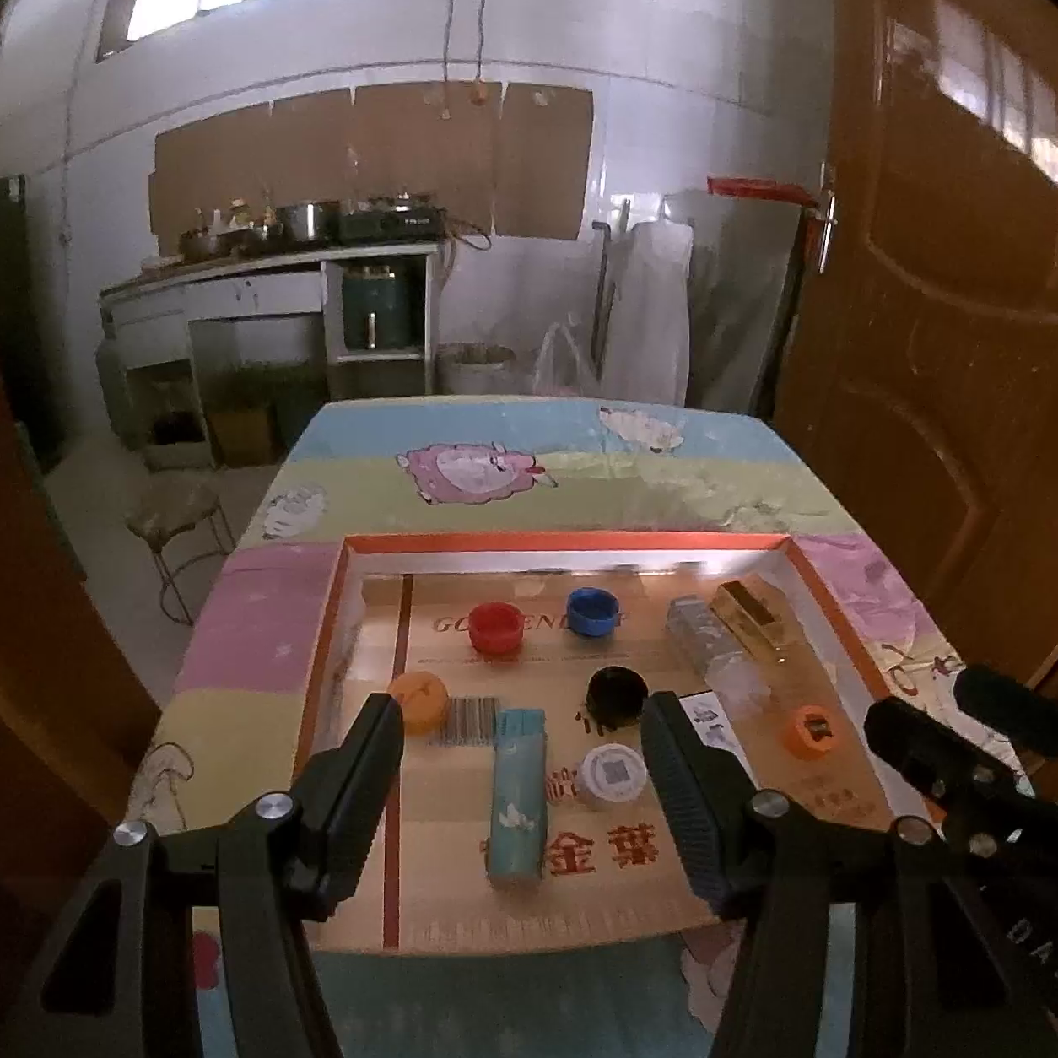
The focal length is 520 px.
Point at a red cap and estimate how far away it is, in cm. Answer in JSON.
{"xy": [493, 625], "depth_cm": 27.9}
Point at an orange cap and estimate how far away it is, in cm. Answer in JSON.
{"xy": [418, 700], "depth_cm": 22.9}
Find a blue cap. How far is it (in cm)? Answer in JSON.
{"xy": [593, 612], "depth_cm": 29.7}
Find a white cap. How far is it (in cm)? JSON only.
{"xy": [612, 772], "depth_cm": 21.0}
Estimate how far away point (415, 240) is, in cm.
125.1
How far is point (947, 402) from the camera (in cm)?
51.8
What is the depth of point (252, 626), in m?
0.27
